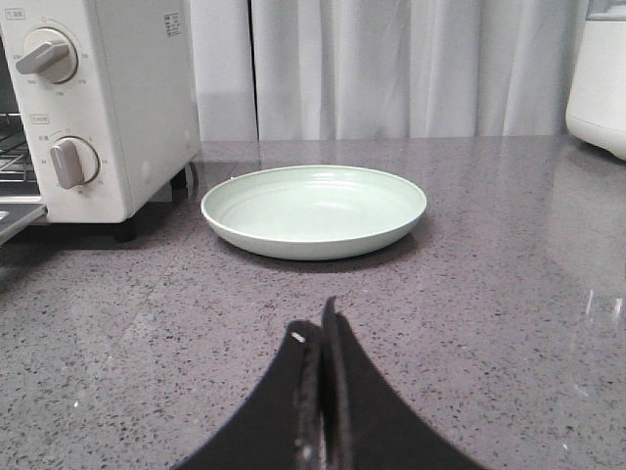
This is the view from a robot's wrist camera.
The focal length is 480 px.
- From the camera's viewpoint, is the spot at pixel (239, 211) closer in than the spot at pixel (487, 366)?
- nope
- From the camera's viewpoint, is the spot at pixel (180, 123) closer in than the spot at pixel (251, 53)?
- yep
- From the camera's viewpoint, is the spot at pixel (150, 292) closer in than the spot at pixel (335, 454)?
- nope
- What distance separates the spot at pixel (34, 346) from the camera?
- ~28.2 cm
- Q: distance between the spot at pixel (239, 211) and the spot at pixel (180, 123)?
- ~12.2 cm
